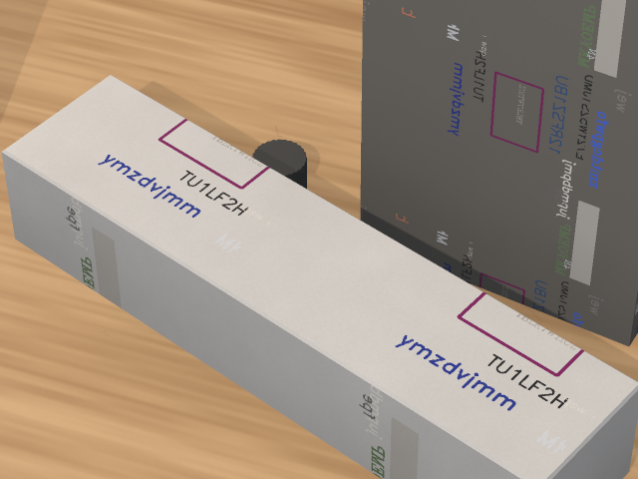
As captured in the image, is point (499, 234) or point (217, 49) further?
point (217, 49)

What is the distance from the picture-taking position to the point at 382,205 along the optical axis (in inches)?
24.55

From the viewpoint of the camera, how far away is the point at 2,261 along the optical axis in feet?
2.083

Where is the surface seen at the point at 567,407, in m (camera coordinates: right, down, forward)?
(0.066, 0.045, 0.540)

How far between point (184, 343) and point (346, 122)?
0.376 ft

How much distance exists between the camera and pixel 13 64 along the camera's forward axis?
70.3cm

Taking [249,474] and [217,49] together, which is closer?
[249,474]

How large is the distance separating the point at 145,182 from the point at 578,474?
0.158 metres

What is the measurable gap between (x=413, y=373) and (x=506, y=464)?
0.128 ft

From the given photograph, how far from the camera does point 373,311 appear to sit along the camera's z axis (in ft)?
1.856

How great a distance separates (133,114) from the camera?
625 mm

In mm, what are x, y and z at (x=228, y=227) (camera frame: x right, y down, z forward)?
(-26, -4, 590)

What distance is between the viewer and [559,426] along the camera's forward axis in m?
0.536

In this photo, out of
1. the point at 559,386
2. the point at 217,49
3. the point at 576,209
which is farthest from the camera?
the point at 217,49

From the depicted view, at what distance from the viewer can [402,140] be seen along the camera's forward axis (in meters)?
0.601

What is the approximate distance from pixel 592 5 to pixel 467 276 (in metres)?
0.121

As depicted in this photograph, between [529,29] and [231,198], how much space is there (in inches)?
4.21

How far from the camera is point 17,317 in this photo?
618 mm

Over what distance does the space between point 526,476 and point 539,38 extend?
11.8cm

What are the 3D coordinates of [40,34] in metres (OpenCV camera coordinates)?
(-0.098, -0.072, 0.714)

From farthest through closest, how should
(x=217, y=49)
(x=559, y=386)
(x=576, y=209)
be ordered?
(x=217, y=49) > (x=576, y=209) > (x=559, y=386)

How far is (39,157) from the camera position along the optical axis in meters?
0.612
